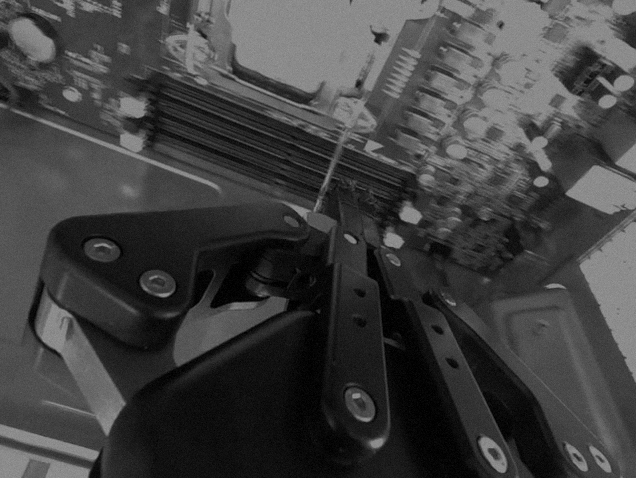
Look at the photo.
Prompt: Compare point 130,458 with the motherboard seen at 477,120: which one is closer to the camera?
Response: Point 130,458.

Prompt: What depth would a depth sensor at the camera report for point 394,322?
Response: Around 0.100 meters.

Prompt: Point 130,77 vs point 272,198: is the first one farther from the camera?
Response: No.

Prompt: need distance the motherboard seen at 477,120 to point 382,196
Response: Around 0.061 meters.

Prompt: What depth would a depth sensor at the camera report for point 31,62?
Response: Around 0.196 meters.

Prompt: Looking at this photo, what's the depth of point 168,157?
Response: Around 0.221 meters.

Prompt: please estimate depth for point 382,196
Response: Around 0.214 meters.

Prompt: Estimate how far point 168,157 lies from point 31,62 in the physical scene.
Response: Around 0.078 meters.

